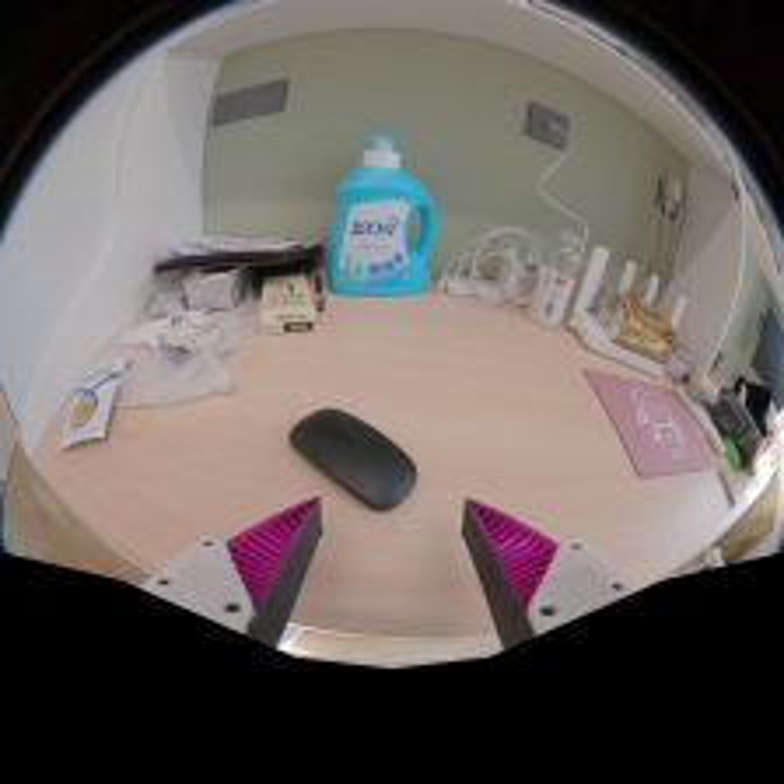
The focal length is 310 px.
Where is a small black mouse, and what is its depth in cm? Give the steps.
Location: (341, 446)
Edge pixels: (336, 480), (372, 433)
Span in pixels = sqrt((372 - 336)^2 + (480 - 433)^2) = 59 px
True span ≈ 4.7 cm
Distance = focal length * true span / span in pixels = 310 * 4.7 / 59 = 24.7 cm
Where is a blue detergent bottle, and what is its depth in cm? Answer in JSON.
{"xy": [369, 250], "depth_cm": 44.5}
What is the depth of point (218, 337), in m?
0.314
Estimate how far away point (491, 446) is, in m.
0.278
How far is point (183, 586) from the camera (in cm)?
6.3
